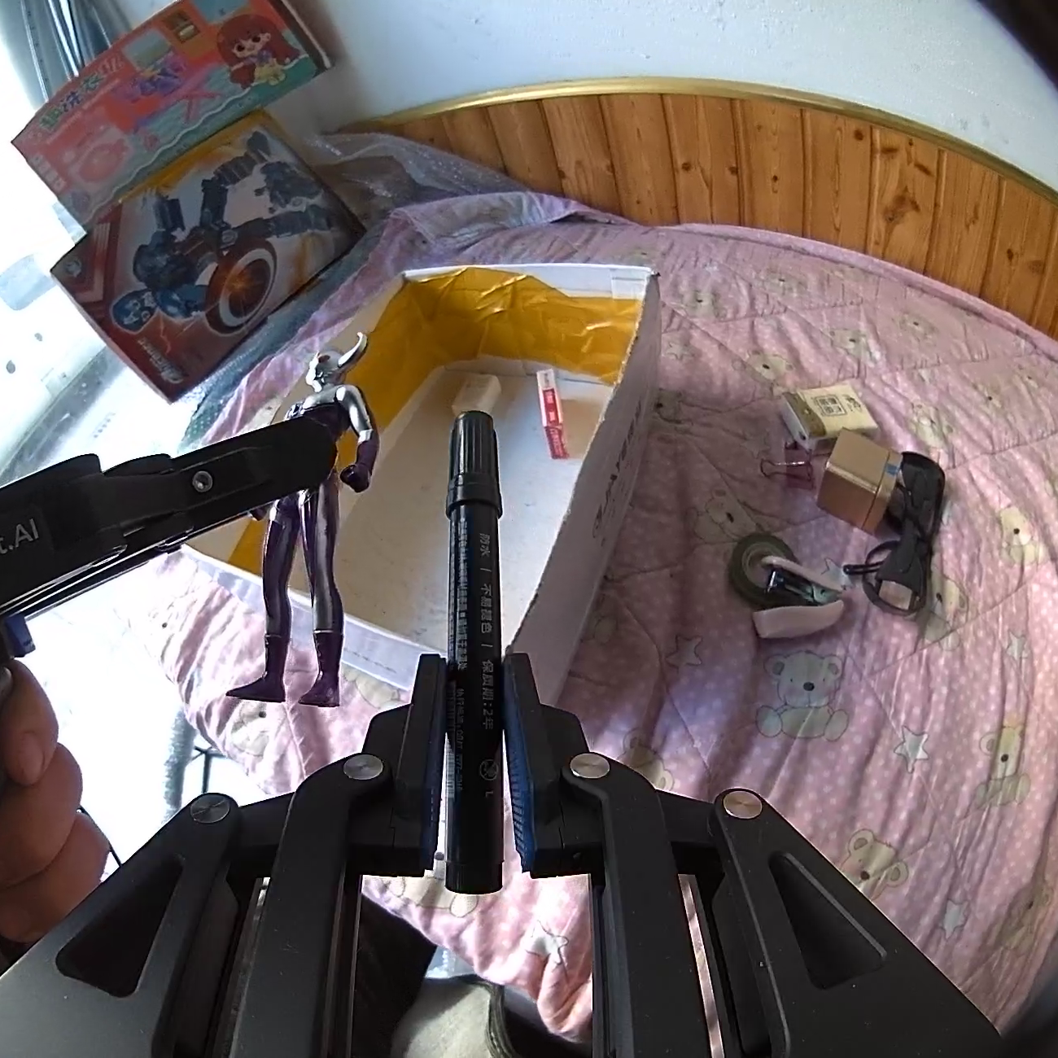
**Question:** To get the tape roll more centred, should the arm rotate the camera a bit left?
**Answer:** no

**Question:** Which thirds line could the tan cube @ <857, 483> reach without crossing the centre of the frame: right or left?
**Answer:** right

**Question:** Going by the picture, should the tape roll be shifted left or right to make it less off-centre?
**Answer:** left

